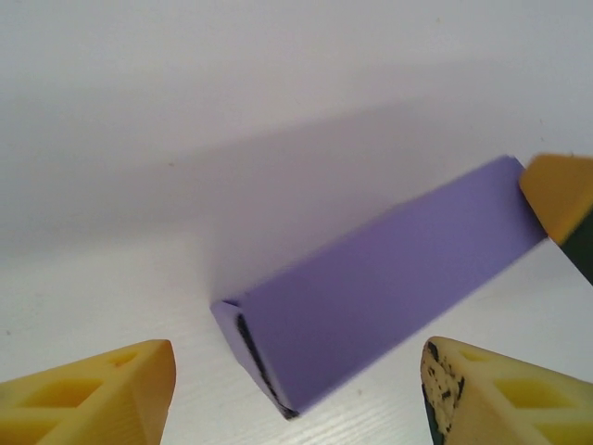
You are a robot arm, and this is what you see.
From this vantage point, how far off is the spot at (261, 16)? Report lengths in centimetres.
Approximately 25.6 cm.
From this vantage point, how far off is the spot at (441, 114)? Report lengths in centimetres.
Approximately 29.3 cm.
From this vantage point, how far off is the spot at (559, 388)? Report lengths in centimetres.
Approximately 6.6 cm.
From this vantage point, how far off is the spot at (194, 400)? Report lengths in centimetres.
Approximately 20.8 cm.
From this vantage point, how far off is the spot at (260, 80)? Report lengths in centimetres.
Approximately 24.9 cm.
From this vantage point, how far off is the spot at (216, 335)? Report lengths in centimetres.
Approximately 21.7 cm.
